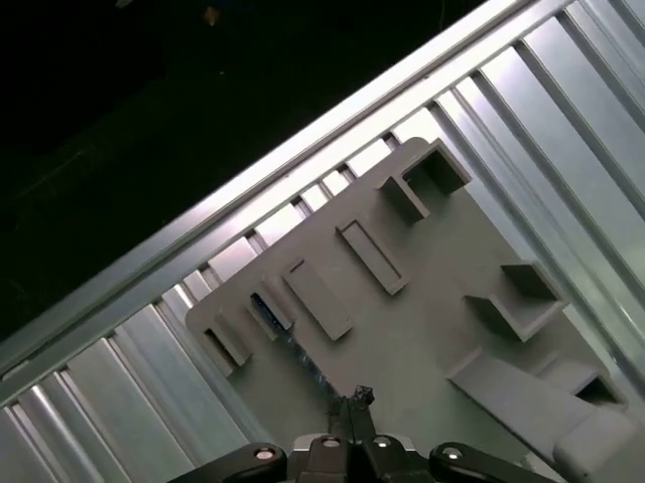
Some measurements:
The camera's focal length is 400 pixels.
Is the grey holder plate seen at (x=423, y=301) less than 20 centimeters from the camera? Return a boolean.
false
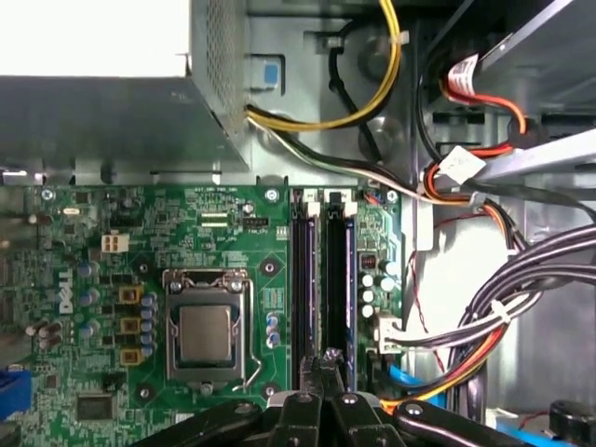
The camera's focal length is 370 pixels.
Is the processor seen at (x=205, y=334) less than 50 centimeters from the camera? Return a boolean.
true
